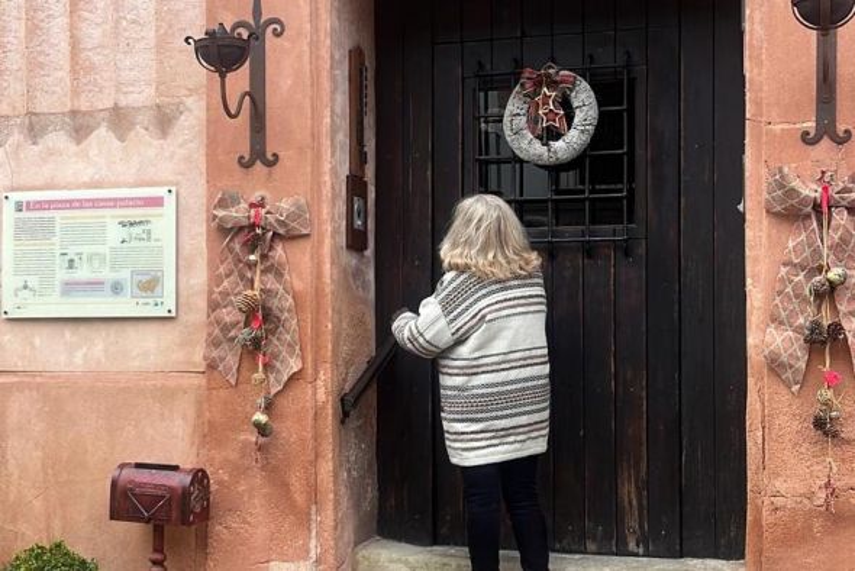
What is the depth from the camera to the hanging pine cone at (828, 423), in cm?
369.5
